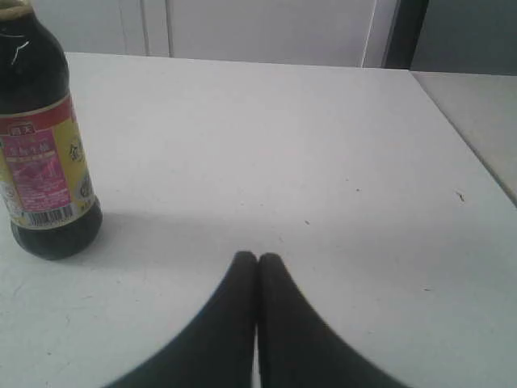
**Is the bottle at <51, 201> inside 500 mm of the manipulator's finger tips? Return a boolean.**
true

